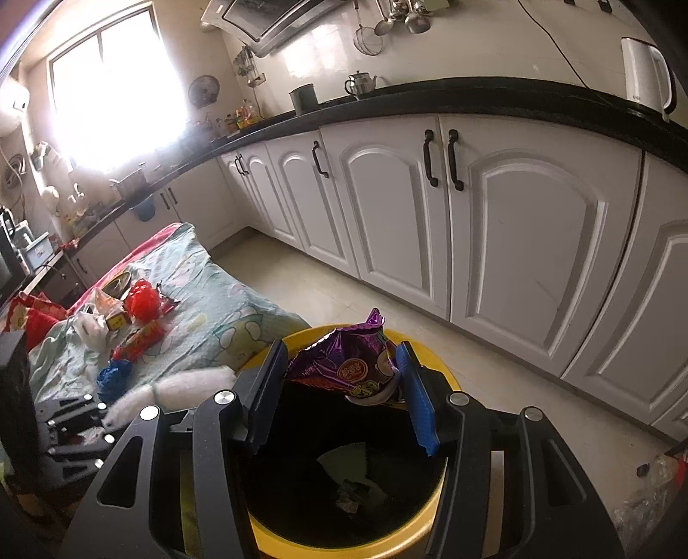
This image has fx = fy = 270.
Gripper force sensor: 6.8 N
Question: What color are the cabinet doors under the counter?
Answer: White

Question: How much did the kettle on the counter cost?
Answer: I can't tell its price from a photo.

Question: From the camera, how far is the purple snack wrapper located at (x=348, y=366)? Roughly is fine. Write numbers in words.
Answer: One hundred four millimetres.

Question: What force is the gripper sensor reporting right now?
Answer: The gripper force sensor reads 6.8 N.

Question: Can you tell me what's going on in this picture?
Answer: In a kitchen, a gripper holds a shiny wrapper over a round bin, next to a cloth-covered surface with assorted items on it.

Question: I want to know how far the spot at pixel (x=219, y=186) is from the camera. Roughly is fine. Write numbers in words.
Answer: One thousand six hundred twenty-seven millimetres.

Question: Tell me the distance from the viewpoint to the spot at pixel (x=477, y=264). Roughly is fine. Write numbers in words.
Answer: Five hundred sixty millimetres.

